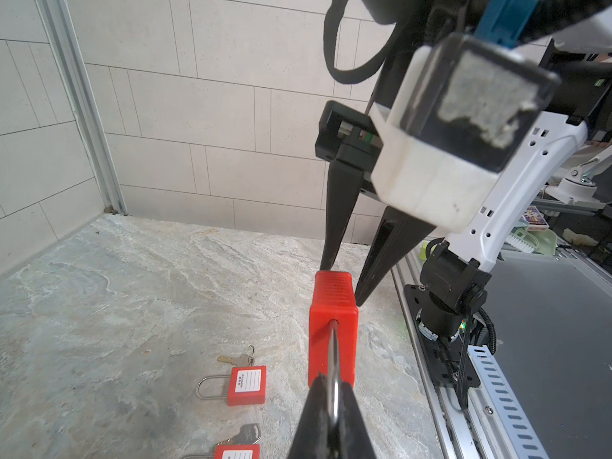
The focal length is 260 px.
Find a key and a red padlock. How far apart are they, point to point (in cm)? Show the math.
Key: pixel (248, 436), depth ≈ 30.6 cm
Red padlock: pixel (333, 300), depth ≈ 11.5 cm
Offset across the image ≈ 21.2 cm
Depth offset = 30.6 - 11.5 = 19.1 cm
Distance = √(offset across the image² + depth offset²) = √(21.2² + 19.1²) = 28.5 cm
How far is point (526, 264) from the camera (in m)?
0.679
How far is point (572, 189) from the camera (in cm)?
101.8
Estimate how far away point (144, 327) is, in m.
0.410
